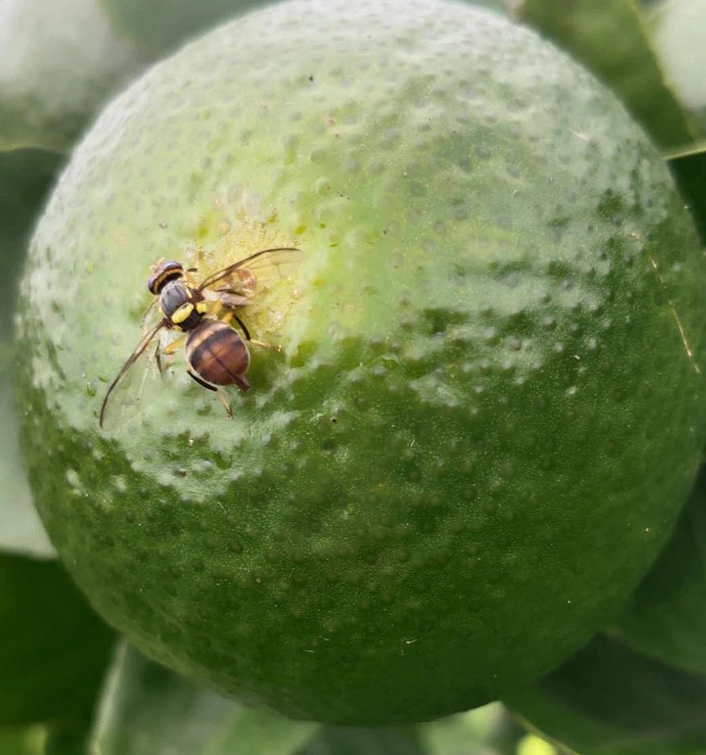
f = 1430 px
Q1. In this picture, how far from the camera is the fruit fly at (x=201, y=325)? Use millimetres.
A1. 68 mm

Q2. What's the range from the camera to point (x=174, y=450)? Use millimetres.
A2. 71 mm

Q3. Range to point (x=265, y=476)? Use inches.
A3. 2.7 in

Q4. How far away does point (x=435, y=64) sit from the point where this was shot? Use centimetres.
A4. 7.5 cm

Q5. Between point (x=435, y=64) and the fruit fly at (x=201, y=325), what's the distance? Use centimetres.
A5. 1.9 cm

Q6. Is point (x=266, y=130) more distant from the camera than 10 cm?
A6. No

